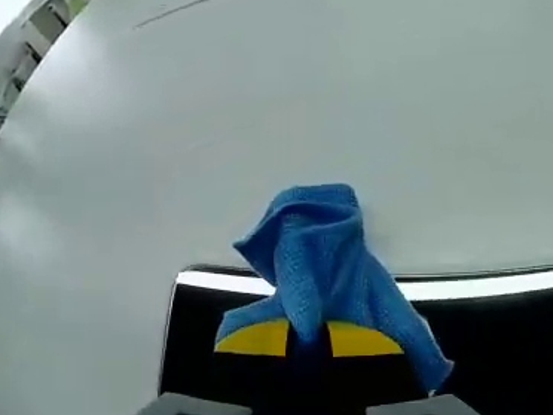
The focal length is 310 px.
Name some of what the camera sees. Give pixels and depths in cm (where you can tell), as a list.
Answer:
- cleaning cloth (321, 259): 10.3 cm
- mirror (512, 356)

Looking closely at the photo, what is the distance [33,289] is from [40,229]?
2.42 inches

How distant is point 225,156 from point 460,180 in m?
0.140

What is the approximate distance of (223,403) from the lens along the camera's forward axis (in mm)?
61

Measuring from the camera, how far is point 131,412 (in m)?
0.147

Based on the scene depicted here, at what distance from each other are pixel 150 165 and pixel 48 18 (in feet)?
15.990

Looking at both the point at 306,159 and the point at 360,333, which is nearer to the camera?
the point at 360,333

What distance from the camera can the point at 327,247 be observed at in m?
0.104

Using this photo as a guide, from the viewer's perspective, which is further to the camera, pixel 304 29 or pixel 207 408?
pixel 304 29

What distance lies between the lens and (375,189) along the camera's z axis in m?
0.155

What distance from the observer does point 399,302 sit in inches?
4.08

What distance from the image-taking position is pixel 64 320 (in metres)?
0.192

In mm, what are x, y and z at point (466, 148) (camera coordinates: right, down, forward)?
(103, -31, 145)

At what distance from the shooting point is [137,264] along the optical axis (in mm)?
187

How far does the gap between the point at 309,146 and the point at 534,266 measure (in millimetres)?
139

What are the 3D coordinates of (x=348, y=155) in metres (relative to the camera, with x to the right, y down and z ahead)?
(0.040, -0.028, 0.168)

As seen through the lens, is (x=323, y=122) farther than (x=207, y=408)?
Yes

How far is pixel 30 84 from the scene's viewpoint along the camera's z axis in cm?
53.0
